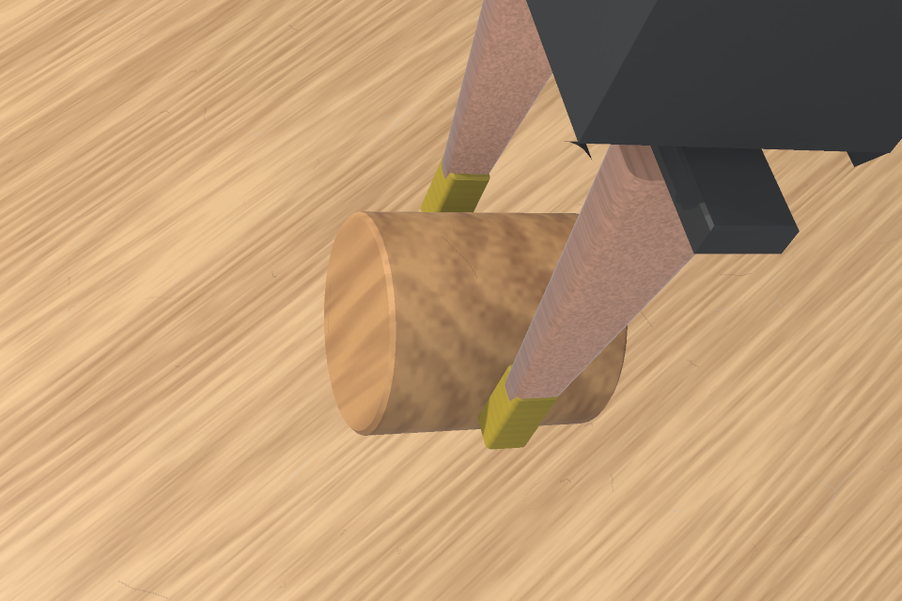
What's the camera depth reading for the cylinder seen at <443, 317>? (Unit: millimetres) Leave out the unit.
244
Pixel <492, 294> and pixel <216, 199>: which of them is farther from the lens?
pixel <216, 199>
How far does the camera sit from pixel <420, 176>? (Unit: millimetres) Leave out the unit.
505
Find the depth of pixel <660, 276>. (Unit: millimetres) Leave out the unit.
210
